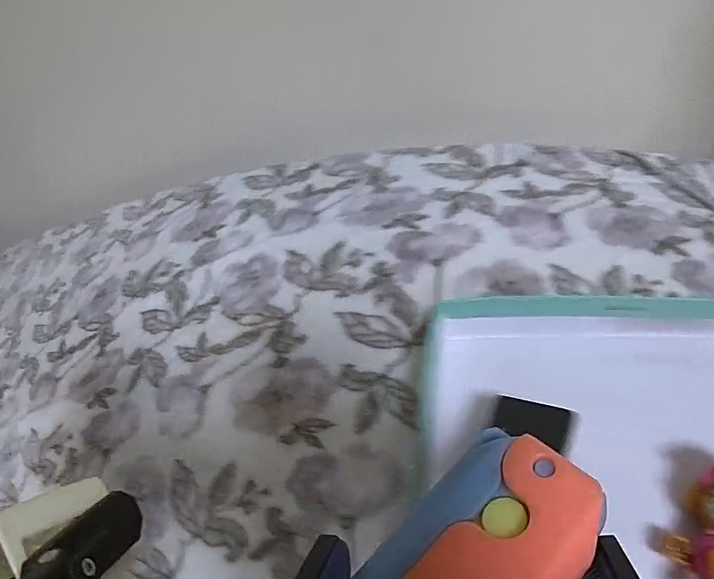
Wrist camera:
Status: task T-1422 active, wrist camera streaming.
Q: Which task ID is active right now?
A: The active task is T-1422.
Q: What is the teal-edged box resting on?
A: It's resting on the floral-patterned fabric.
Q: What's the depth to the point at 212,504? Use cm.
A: 27.1
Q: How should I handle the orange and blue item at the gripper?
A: Keep a steady, moderate grip on its sides and lift it clear of the box rim before moving sideways.
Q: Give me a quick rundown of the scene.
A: A white box with a teal rim sits on a floral fabric surface with a plain pale wall behind it. An orange and blue item is at the gripper by the box, with a dark block and a small colorful object also at the box. A white and black object is at the lower left.
